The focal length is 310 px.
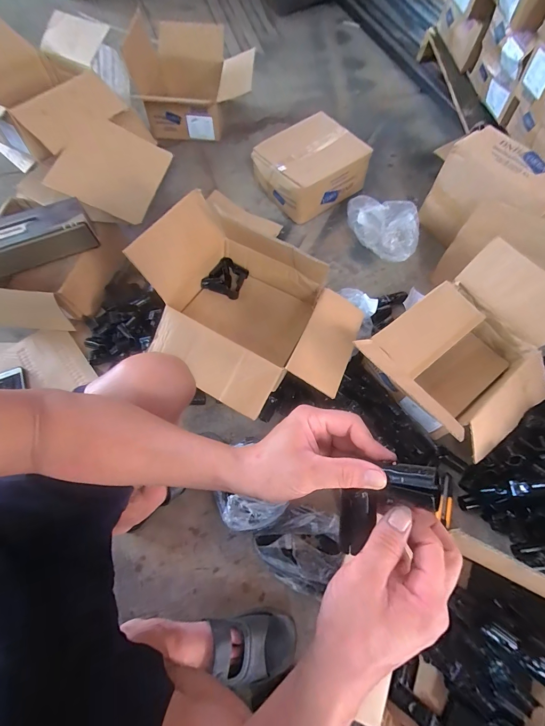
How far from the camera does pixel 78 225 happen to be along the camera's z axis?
84.5 centimetres

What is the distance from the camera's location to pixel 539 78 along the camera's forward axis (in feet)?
3.152

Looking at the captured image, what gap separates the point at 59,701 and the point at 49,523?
198mm

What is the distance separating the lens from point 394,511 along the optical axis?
258 millimetres

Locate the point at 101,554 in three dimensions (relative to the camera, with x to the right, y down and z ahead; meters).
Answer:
(-0.233, 0.261, 0.420)

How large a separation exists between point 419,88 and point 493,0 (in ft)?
1.477

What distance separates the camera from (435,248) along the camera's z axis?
1043mm

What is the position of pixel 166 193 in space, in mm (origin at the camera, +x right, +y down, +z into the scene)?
(-416, -666, 1209)

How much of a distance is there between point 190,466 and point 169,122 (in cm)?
152.1

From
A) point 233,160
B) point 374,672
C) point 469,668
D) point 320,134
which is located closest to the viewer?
point 374,672

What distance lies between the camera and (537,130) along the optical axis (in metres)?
1.020

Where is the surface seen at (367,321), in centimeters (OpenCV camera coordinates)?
(26.0, -11.4, 83.9)

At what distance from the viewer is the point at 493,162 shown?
825mm

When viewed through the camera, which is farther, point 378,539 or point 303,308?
point 303,308

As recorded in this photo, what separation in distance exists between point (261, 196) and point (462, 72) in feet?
3.500

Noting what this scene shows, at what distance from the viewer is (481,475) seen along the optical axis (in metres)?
0.703

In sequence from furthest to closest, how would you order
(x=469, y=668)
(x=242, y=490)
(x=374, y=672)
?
(x=469, y=668), (x=242, y=490), (x=374, y=672)

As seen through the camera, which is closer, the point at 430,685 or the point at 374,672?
the point at 374,672

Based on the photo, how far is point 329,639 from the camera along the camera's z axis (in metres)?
0.219

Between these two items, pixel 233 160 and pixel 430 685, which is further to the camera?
pixel 233 160

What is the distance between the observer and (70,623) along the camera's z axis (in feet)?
1.262

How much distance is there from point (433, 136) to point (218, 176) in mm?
1144

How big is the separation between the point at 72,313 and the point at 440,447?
1.085 meters
